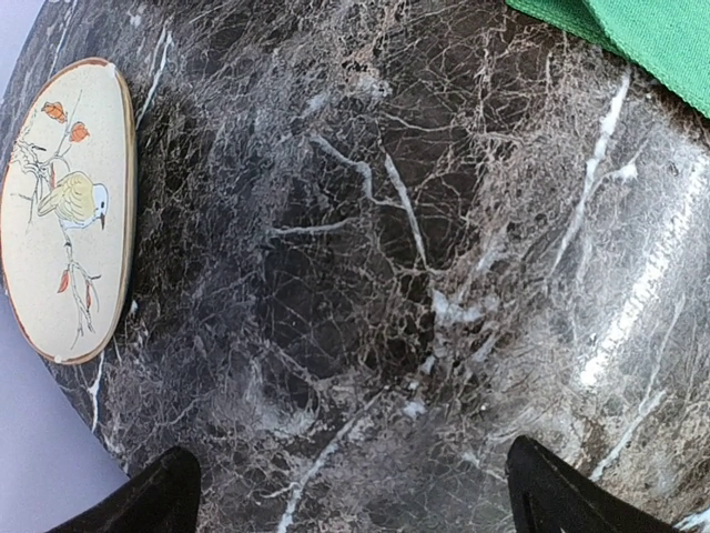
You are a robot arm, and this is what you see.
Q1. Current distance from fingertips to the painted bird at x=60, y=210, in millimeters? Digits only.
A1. 244

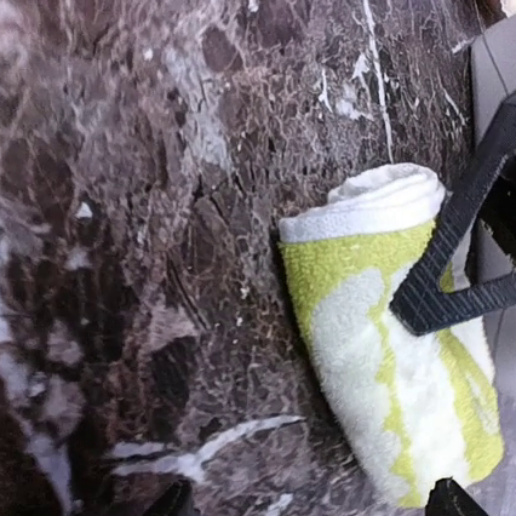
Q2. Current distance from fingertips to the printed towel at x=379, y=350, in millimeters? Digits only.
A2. 51

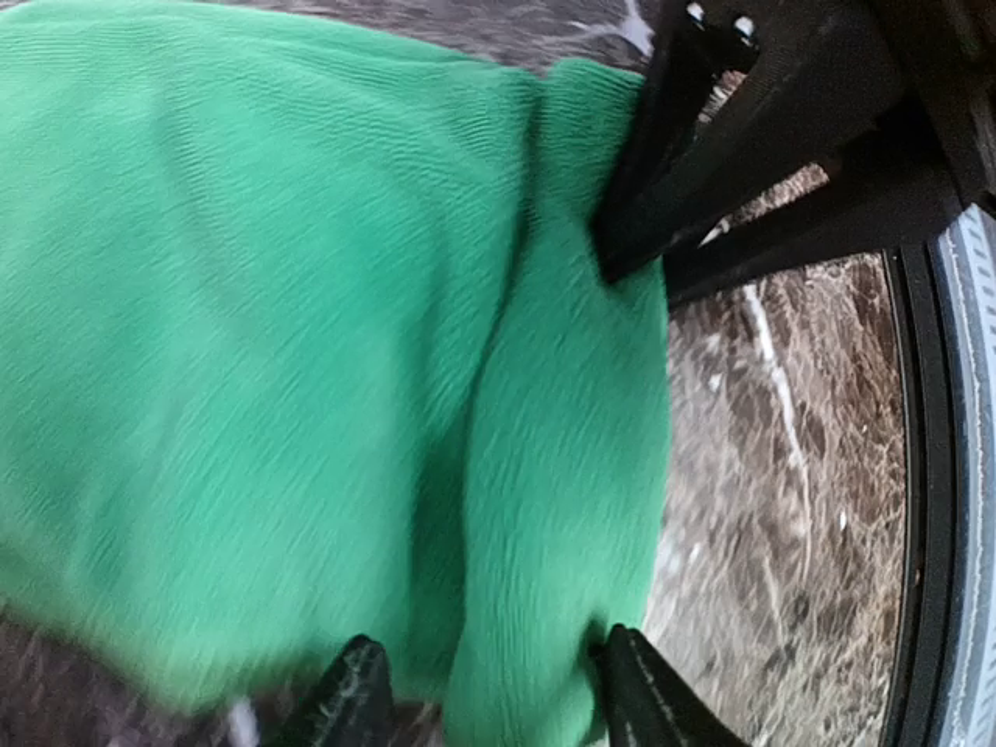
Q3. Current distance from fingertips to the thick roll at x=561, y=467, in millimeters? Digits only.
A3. 39

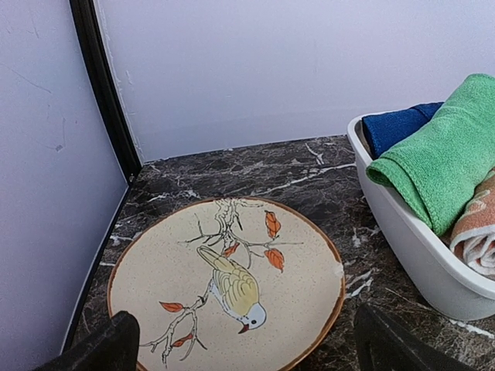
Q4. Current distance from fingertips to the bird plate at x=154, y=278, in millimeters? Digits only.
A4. 161

